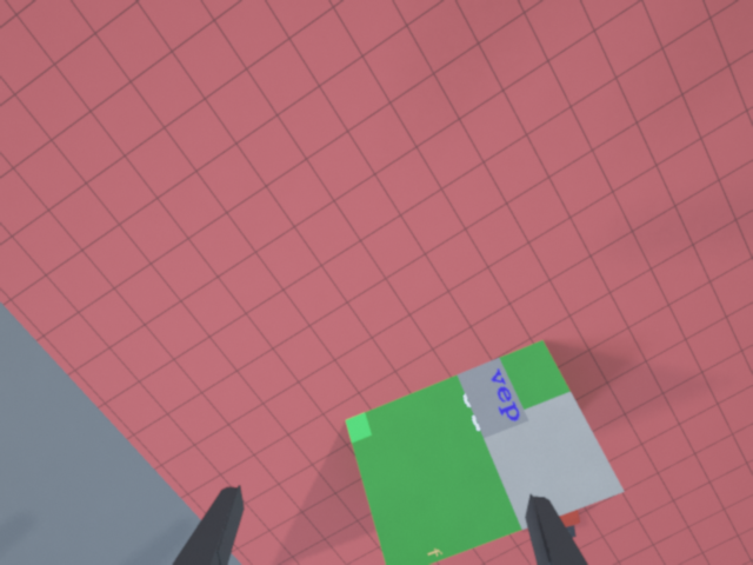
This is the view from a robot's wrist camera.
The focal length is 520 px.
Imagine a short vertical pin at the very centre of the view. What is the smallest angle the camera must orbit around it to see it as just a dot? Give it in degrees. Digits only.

17

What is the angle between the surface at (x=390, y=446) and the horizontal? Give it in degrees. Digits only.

48

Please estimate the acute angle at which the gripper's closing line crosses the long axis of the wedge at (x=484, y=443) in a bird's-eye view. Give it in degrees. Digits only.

25

